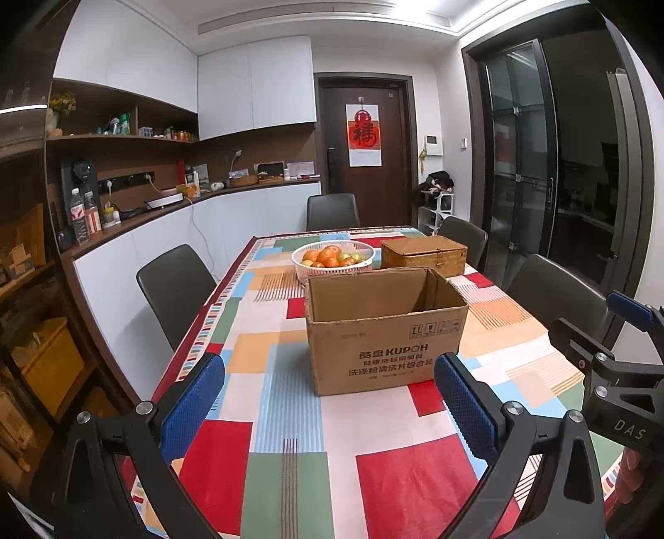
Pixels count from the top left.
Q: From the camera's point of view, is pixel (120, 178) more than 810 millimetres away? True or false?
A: true
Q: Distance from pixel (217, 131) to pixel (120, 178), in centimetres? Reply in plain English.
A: A straight line from pixel (120, 178) to pixel (217, 131) would be 91.8 centimetres long.
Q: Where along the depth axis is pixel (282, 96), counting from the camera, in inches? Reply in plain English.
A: In camera coordinates, pixel (282, 96) has a depth of 64.6 inches.
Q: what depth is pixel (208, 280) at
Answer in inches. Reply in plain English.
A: Pixel (208, 280) appears at a camera distance of 40.9 inches.
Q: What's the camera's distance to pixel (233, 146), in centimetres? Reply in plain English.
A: From the lens, pixel (233, 146) is about 202.7 centimetres away.
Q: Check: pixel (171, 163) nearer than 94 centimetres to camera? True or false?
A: false
